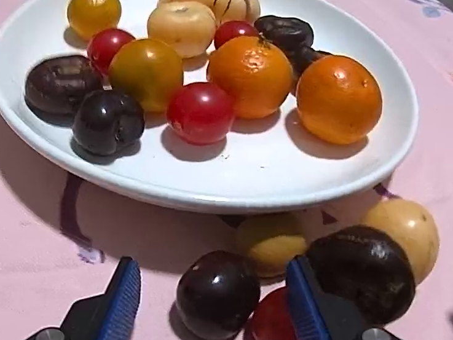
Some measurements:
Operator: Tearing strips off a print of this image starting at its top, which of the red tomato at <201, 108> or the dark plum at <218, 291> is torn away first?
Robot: the red tomato
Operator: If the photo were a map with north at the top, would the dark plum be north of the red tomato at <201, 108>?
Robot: no
